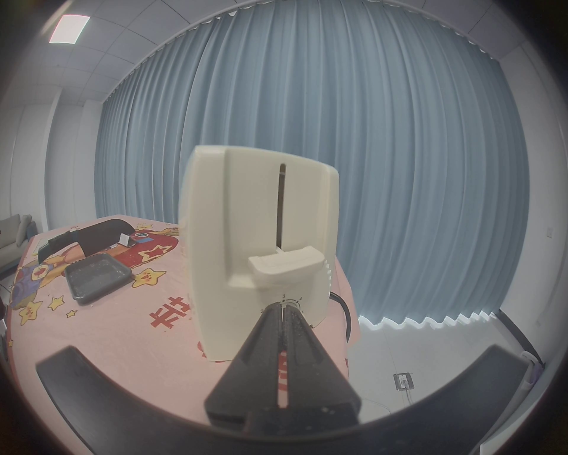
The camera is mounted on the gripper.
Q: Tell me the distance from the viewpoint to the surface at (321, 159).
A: About 80.7 cm from the camera.
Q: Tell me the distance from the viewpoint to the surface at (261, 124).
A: About 85.2 cm from the camera.
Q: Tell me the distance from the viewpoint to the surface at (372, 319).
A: About 95.9 cm from the camera.
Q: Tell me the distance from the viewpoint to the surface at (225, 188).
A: About 8.4 cm from the camera.
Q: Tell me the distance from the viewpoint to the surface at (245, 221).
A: About 9.0 cm from the camera.
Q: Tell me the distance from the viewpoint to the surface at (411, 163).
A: About 69.9 cm from the camera.
